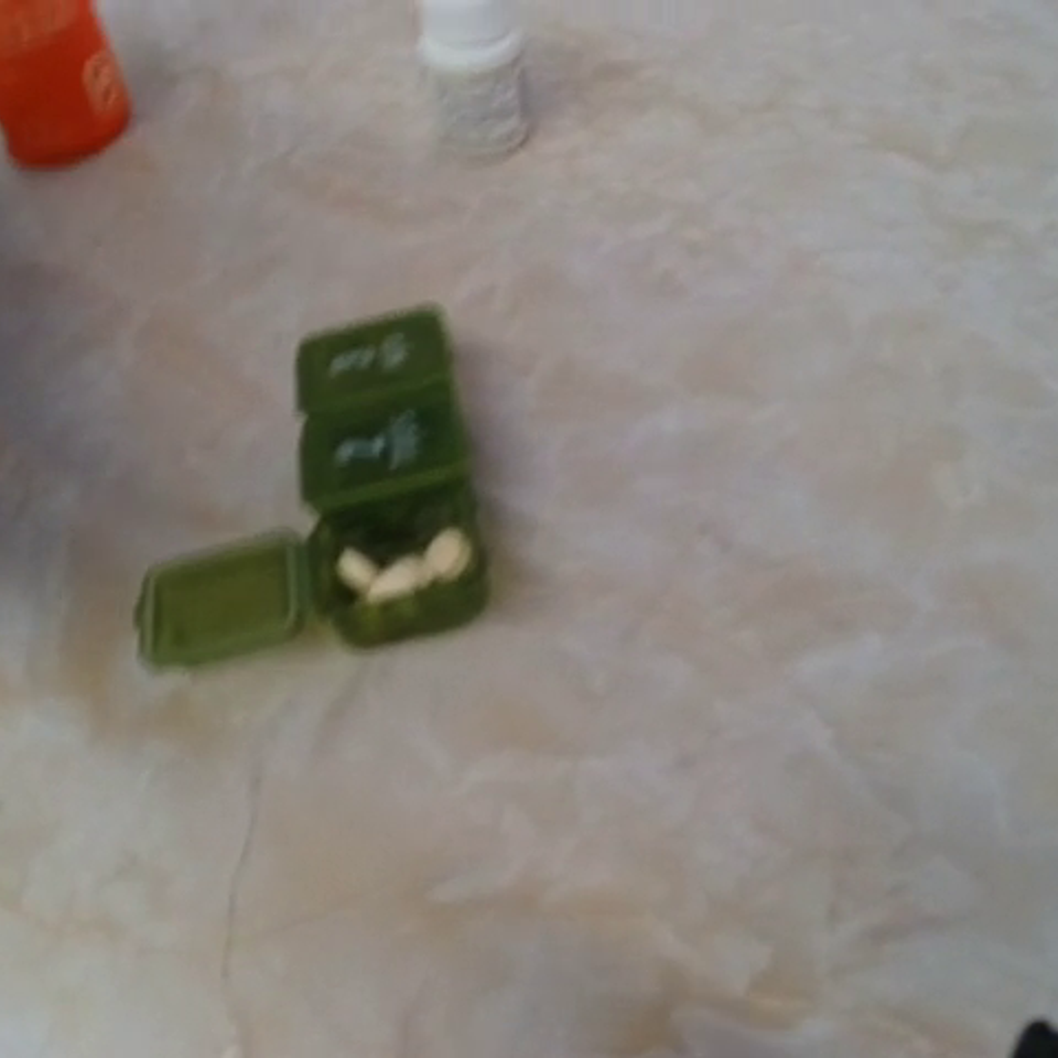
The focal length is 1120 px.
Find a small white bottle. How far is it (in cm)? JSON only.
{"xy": [470, 38], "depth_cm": 33.8}
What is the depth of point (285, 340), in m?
0.331
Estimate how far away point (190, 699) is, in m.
0.262
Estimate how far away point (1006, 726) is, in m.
0.237
